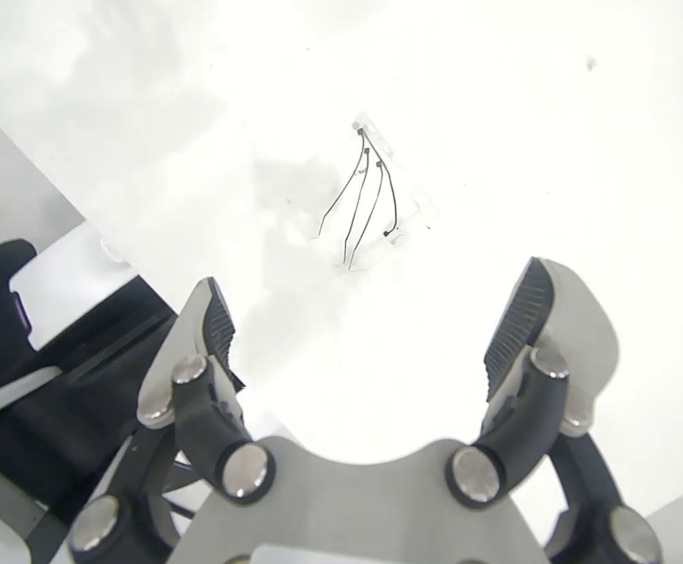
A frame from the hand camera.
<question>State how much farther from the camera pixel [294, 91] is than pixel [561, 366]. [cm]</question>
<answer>~16.1 centimetres</answer>
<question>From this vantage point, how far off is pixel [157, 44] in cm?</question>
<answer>~22.7 centimetres</answer>
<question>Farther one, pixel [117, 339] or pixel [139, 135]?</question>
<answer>pixel [117, 339]</answer>
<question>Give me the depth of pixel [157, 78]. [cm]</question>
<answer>~23.4 centimetres</answer>
